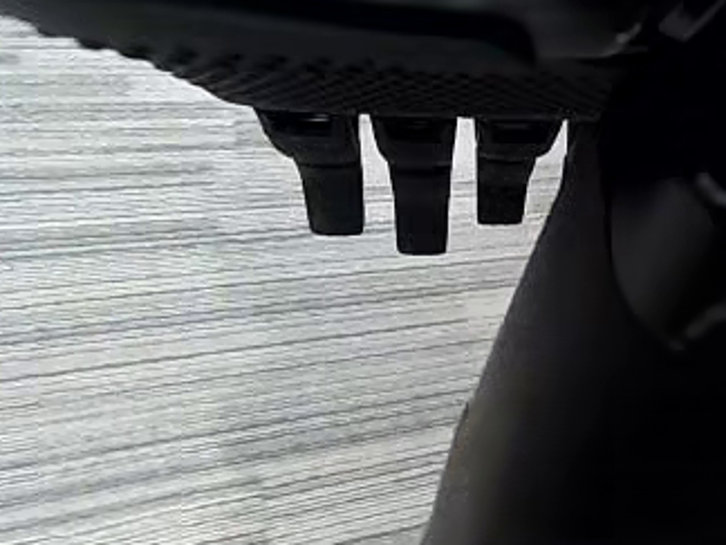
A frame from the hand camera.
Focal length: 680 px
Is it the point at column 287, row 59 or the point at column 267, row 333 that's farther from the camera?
Farther: the point at column 267, row 333
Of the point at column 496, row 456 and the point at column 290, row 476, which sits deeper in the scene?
The point at column 290, row 476 lies farther out.
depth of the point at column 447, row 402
Roughly 586 mm.
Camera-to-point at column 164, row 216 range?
About 640 mm.
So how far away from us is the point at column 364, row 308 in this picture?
I'd say 616 mm.
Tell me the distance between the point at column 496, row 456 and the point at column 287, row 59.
Just about 48 mm.
